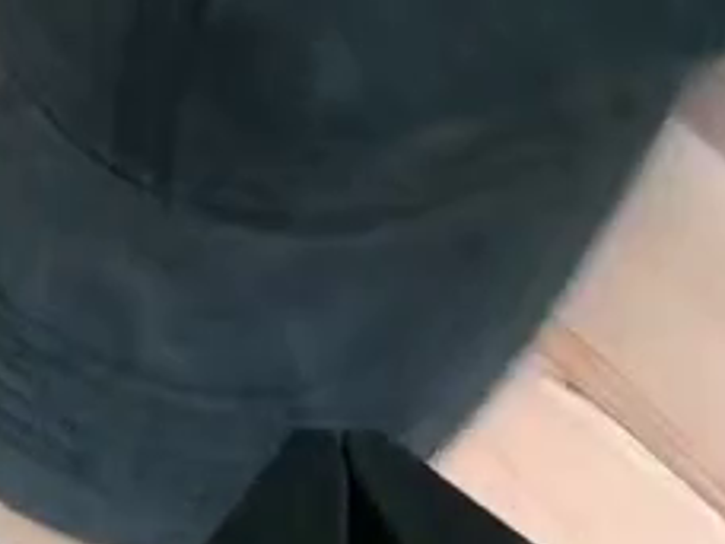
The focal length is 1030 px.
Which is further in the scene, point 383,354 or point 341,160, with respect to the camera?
point 383,354

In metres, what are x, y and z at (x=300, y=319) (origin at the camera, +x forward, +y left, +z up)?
(0.191, 0.012, -0.009)

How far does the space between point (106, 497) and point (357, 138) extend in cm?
9.4

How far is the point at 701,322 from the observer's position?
212 mm

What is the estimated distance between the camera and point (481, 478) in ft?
0.73

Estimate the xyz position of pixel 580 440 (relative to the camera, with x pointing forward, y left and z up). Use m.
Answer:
(0.219, -0.044, -0.035)

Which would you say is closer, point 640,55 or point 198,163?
point 640,55

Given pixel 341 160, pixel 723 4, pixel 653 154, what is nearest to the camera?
pixel 723 4

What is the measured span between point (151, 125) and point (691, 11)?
81mm

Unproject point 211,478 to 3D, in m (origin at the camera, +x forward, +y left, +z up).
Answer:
(0.200, 0.030, -0.041)

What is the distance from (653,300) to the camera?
213mm

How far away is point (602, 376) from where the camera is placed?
0.22 m

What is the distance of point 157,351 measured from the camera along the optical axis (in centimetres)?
19.2

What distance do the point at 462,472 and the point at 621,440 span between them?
0.110 feet

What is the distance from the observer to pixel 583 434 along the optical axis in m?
0.22

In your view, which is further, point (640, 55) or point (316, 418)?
point (316, 418)

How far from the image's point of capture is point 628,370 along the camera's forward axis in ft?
0.71

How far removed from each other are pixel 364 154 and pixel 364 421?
65 mm

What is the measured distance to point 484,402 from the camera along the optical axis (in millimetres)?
220

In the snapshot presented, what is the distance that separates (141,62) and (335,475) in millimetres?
88

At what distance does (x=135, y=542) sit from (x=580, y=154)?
114 millimetres

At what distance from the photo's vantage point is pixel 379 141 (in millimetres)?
153

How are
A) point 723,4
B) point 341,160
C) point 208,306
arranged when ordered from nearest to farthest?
point 723,4 < point 341,160 < point 208,306
